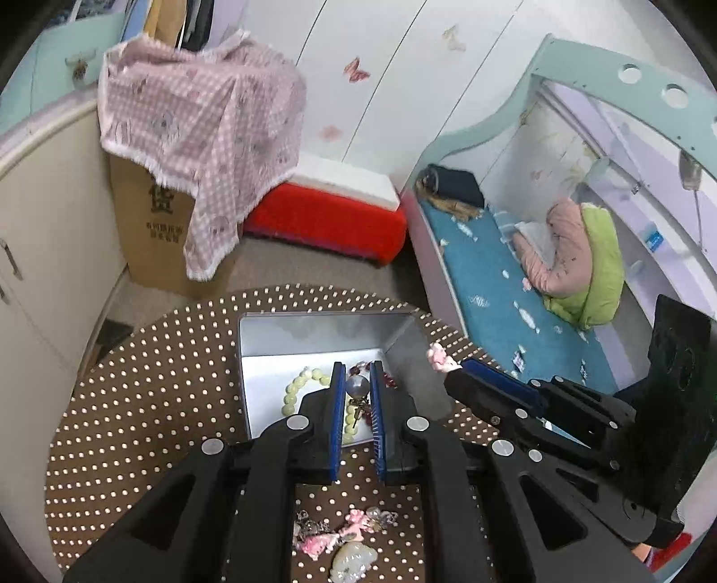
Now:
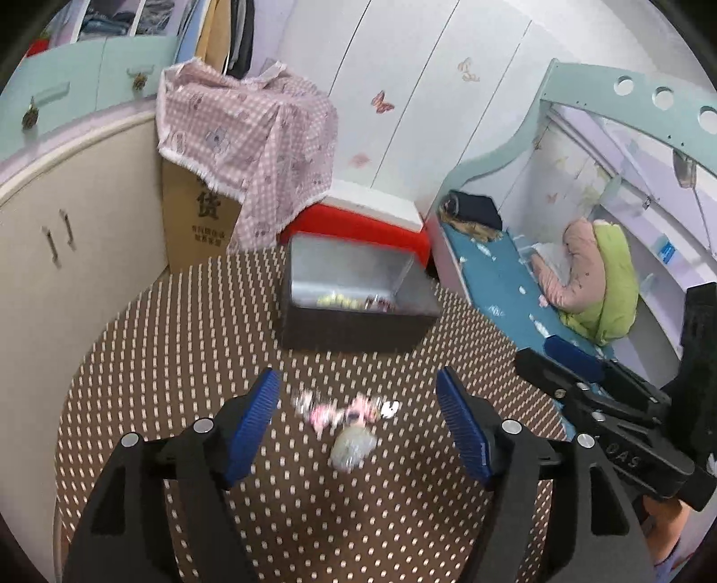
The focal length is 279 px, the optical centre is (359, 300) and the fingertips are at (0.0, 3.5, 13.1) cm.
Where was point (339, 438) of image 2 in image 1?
[337, 557]
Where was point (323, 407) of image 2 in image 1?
[315, 538]
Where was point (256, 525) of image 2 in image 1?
out of view
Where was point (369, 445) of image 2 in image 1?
[369, 559]
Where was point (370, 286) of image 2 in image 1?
[354, 345]
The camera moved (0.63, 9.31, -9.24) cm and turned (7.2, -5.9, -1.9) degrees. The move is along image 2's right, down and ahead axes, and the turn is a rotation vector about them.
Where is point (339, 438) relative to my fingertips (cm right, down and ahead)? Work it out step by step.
In image 1: (337, 557)
Lens distortion: too large to triangulate
Depth ≈ 20.4 cm
Right of the camera ≈ -1.6 cm
Down from the camera ≈ 11.0 cm
Offset = (right, down, depth) − fingertips = (-1.6, 11.0, 20.4) − (0.0, 3.5, 13.1) = (-1.6, 7.5, 7.3) cm
Between the fingers? no
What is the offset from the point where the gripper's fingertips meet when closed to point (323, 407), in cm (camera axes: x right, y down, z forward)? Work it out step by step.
In image 1: (315, 538)
Lens distortion: too large to triangulate
Depth ≈ 21.5 cm
Right of the camera ≈ -3.0 cm
Down from the camera ≈ 8.8 cm
Offset = (right, down, depth) − fingertips = (-3.0, 8.8, 21.5) − (0.0, 3.5, 13.1) = (-3.0, 5.3, 8.4) cm
Between the fingers? no
